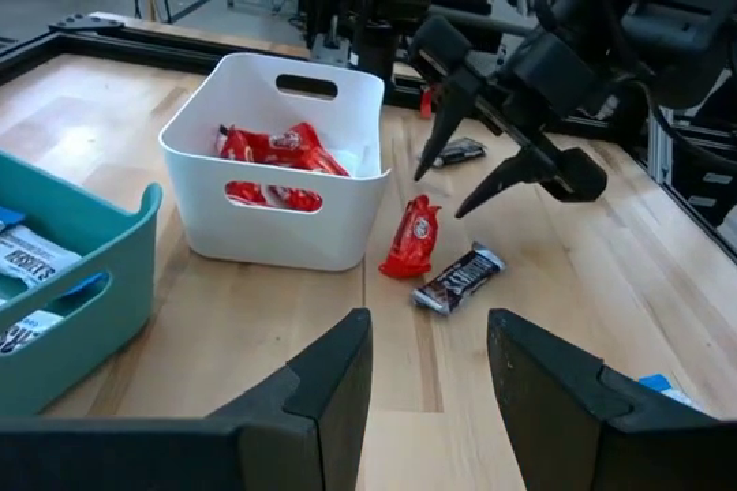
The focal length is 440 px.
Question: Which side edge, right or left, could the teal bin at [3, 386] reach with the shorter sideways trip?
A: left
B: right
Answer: A: left

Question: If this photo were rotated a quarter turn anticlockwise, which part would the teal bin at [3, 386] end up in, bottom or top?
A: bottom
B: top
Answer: A: bottom

